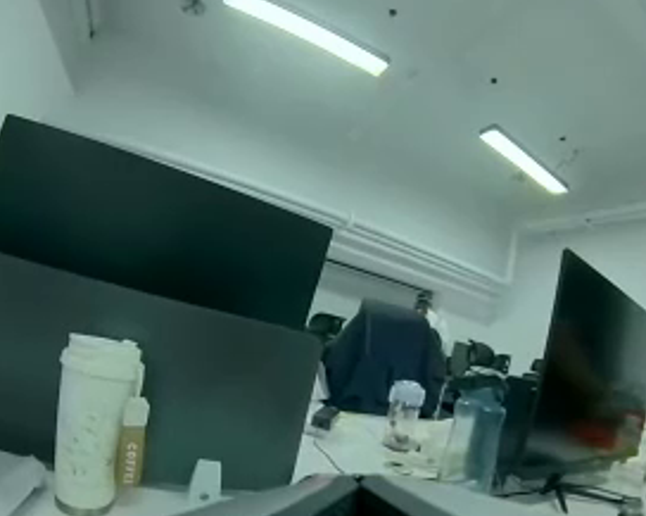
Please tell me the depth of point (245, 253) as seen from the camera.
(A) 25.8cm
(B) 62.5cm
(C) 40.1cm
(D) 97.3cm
B
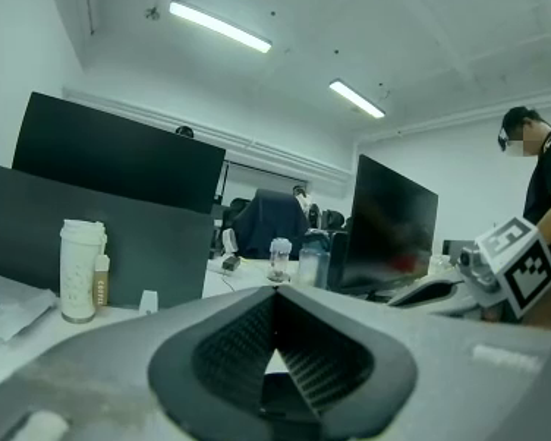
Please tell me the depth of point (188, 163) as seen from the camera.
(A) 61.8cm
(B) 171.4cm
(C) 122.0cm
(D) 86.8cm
A
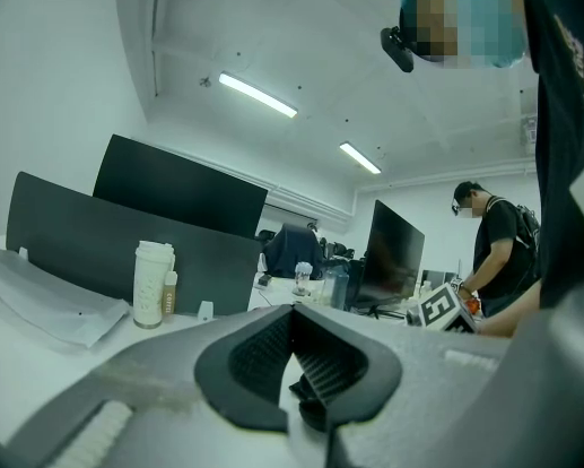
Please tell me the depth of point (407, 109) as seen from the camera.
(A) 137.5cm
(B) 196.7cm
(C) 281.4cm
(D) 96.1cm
B
